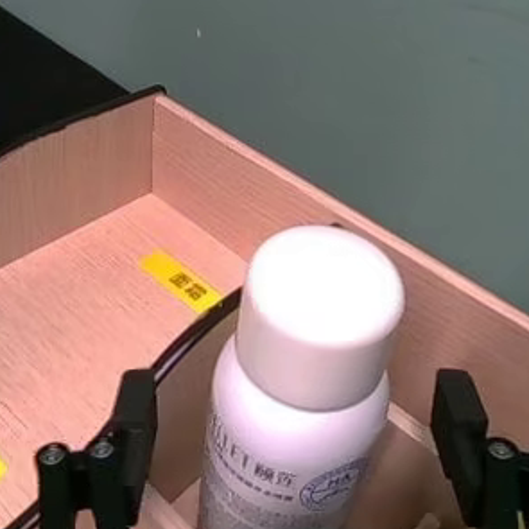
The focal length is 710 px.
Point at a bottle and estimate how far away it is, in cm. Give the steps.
Position in the image: (300, 391)
Edge pixels: (213, 376), (387, 403)
Size in the image = sqrt((387 - 213)**2 + (403 - 376)**2) = 176 px
Physical size ~ 4.1 cm
Depth = focal length * physical size / size in the image = 710 * 4.1 / 176 = 16.5 cm
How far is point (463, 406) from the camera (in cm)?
14.8
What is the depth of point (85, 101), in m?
0.565
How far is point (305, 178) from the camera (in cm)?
48.6
